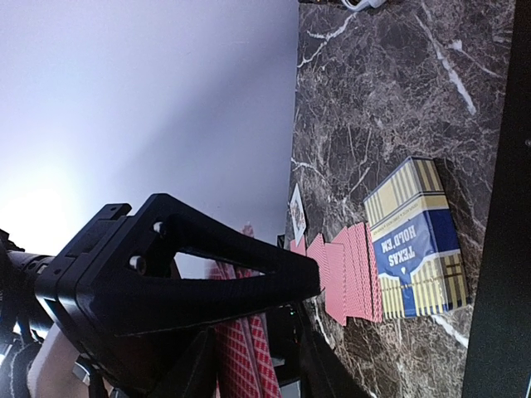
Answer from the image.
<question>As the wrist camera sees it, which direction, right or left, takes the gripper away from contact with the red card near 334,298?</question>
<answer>Left.</answer>
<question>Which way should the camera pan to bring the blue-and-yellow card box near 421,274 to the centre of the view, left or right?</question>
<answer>Right.</answer>
